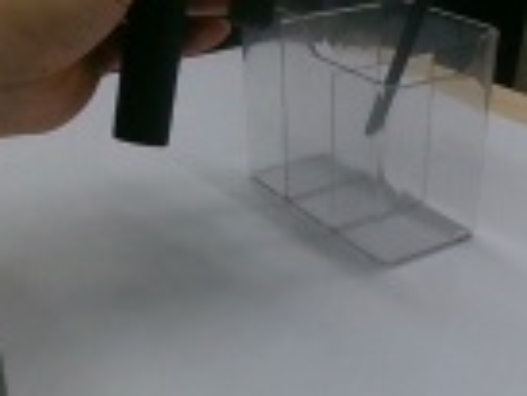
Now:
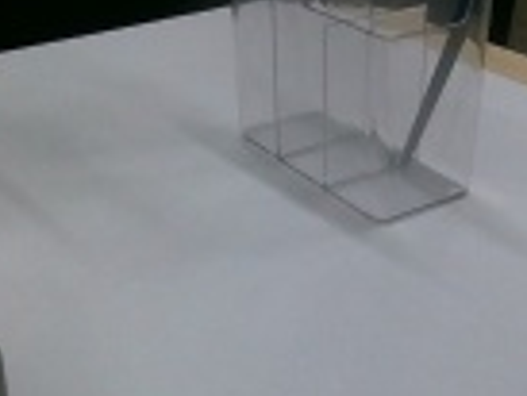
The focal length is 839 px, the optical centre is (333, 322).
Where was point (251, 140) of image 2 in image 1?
[260, 182]
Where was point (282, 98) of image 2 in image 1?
[291, 142]
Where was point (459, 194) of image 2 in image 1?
[465, 237]
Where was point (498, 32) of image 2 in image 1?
[504, 73]
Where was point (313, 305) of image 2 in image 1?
[319, 348]
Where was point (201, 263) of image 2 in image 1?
[210, 304]
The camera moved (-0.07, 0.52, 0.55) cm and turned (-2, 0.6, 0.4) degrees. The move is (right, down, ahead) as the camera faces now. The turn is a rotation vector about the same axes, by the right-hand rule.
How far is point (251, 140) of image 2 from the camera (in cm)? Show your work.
Match in image 1: (260, 182)
Lens distortion: small
With the camera's turn undone = (260, 182) rotated by (2, -0.6, -0.4) degrees = (250, 152)
Parallax in y = 152 − 140 = 12 px
Pixels from centre = 152 − 322 = -170 px
Depth = (focal length × move down − pixels from centre × move ahead) / parallax = (839 × 0.52 − (-170) × 0.55) / 12 = (436.28 − (-93.5)) / 12 = 529.78 / 12 = 44.1 cm
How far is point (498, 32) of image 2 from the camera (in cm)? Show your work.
Match in image 1: (504, 73)
Lens distortion: small
With the camera's turn undone = (504, 73) rotated by (2, -0.6, -0.4) degrees = (495, 40)
Parallax in y = 40 − 32 = 8 px, too small to triangulate
Depth by eye ≈ 141.0 cm
